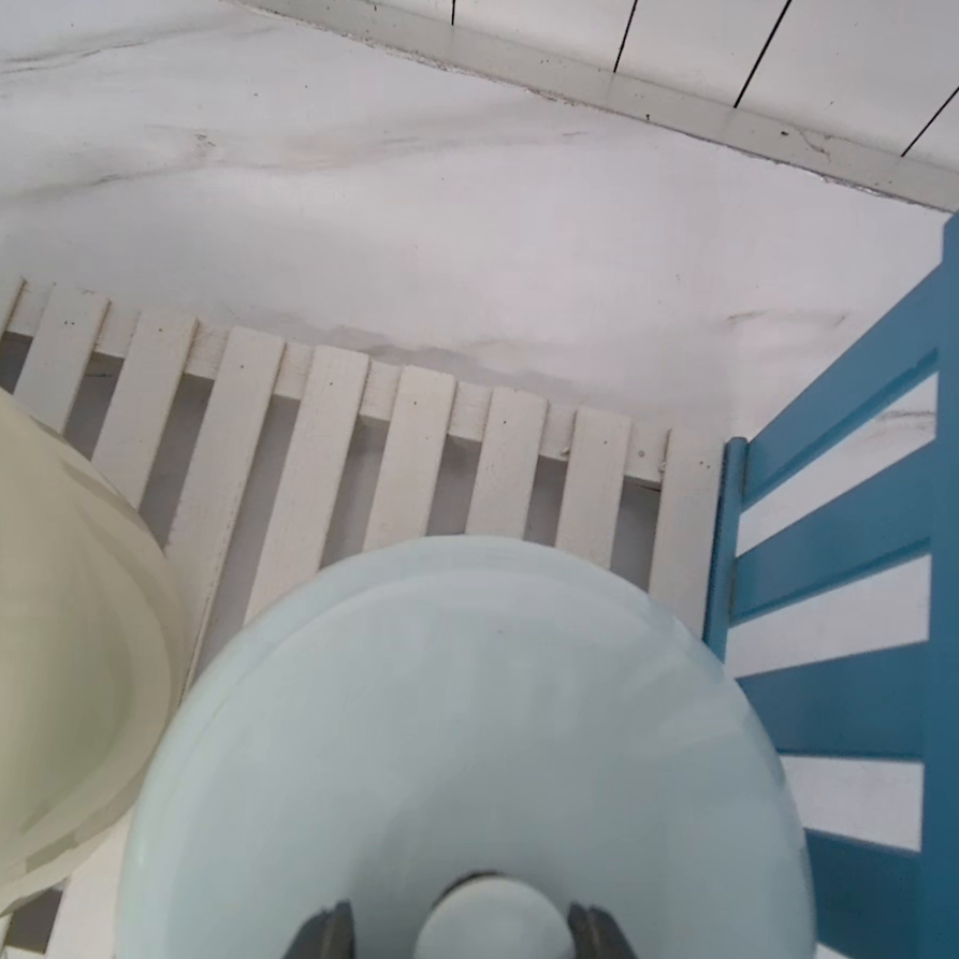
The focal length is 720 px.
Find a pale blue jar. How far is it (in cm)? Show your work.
Position in the image: (347, 734)
Endpoints: (126, 860), (807, 860)
Span in the image = 807 - 126 = 681 px
Real span: about 10.3 cm
Distance = focal length * real span / span in the image = 720 * 10.3 / 681 = 10.9 cm
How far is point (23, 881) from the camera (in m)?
0.16
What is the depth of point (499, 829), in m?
0.10
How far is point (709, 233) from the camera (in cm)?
28.9
